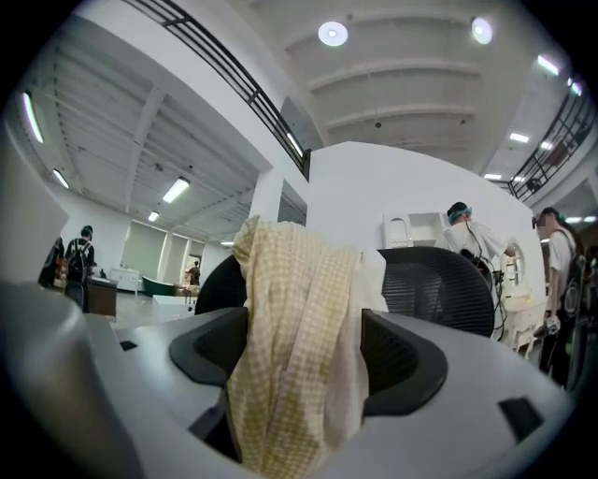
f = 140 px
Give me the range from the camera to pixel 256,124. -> About 127.4 centimetres.
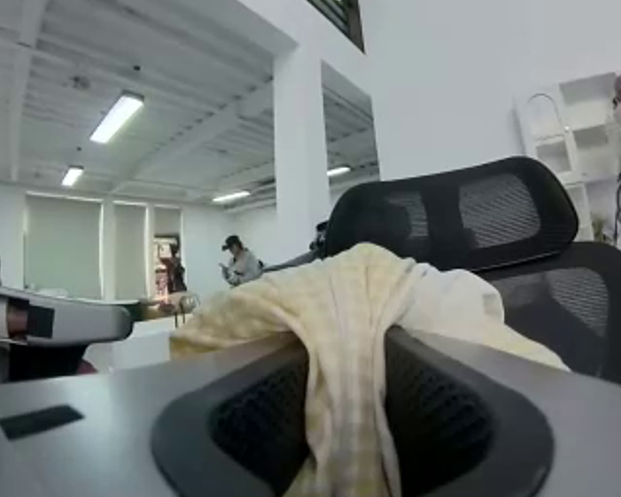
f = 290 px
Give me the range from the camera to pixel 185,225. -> About 584.1 centimetres.
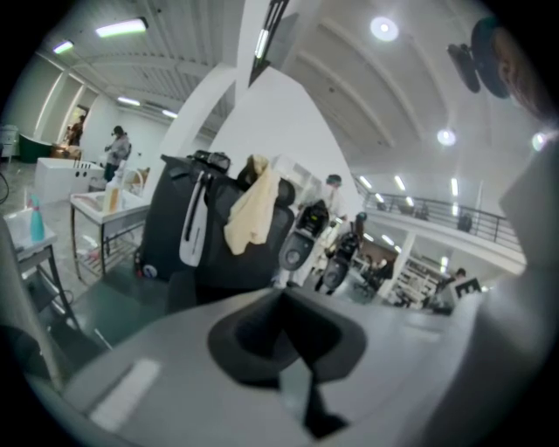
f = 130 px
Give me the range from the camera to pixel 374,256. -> About 503.0 centimetres.
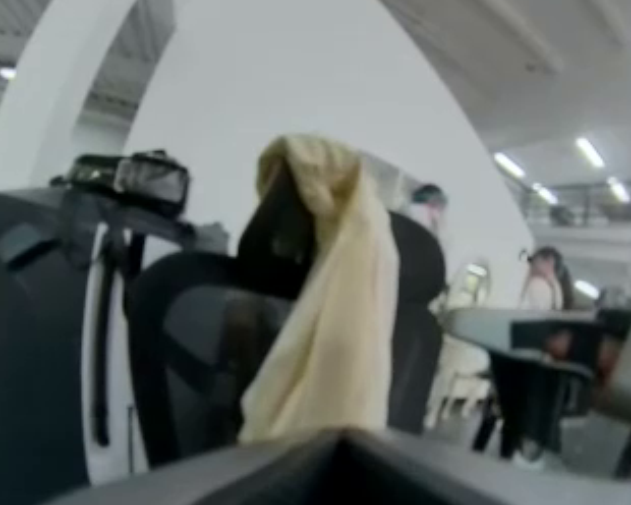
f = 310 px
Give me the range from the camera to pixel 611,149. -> About 387.6 centimetres.
